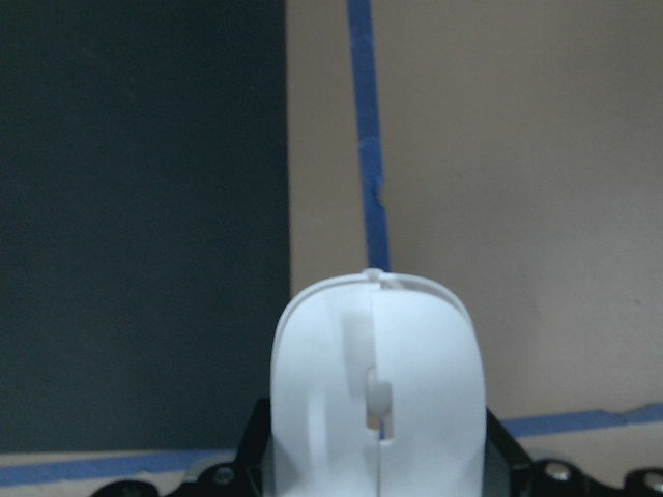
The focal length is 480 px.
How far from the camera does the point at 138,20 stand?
0.195 metres

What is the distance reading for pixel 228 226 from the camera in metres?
0.208

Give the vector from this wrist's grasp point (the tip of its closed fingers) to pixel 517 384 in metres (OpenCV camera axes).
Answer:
(0.075, 0.007, 0.068)

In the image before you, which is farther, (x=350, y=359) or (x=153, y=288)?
(x=153, y=288)

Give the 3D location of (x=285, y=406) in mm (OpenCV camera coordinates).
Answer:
(-13, 42, 130)

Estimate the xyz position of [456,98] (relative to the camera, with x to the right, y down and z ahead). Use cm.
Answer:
(5.3, -6.5, 20.9)

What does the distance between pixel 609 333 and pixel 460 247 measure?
8.5cm

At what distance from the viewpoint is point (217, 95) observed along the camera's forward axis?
0.201 metres

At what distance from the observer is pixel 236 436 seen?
221 mm

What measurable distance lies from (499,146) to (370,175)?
2.32 inches

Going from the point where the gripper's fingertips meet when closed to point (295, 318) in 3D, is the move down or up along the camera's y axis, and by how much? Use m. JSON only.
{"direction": "up", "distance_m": 0.039}

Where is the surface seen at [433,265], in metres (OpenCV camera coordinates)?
(0.045, 0.008, 0.218)

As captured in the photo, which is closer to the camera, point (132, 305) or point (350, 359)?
point (350, 359)

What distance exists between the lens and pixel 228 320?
8.40 inches

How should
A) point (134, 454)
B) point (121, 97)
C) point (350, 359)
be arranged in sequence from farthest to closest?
1. point (134, 454)
2. point (121, 97)
3. point (350, 359)

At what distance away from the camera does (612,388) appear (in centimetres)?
23.1

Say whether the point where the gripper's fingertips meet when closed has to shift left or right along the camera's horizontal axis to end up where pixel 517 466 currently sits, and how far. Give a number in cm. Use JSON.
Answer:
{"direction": "right", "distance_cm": 3.1}

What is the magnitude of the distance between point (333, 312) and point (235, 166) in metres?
0.102

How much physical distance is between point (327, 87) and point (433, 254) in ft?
0.283

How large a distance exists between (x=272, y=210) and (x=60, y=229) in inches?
3.52

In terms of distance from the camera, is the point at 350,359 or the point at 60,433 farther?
the point at 60,433

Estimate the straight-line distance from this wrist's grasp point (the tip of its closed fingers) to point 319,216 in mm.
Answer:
90

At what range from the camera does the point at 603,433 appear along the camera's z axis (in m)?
0.234

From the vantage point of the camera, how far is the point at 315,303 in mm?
130

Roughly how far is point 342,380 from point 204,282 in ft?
0.339

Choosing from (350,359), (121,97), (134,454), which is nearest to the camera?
(350,359)

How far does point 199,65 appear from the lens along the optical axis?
19.9 centimetres
